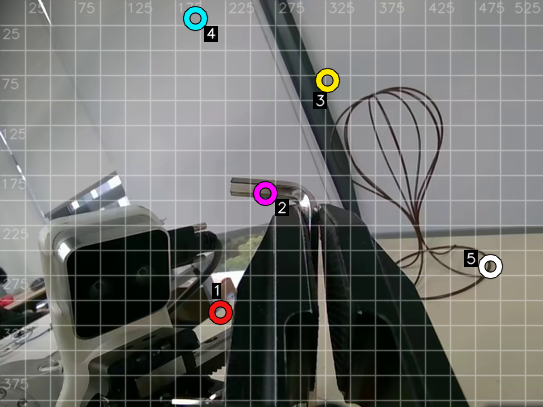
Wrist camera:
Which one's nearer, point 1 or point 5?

point 5

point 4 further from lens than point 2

yep

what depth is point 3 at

74.8cm

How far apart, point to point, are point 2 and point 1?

61.7cm

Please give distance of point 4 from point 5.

89.5cm

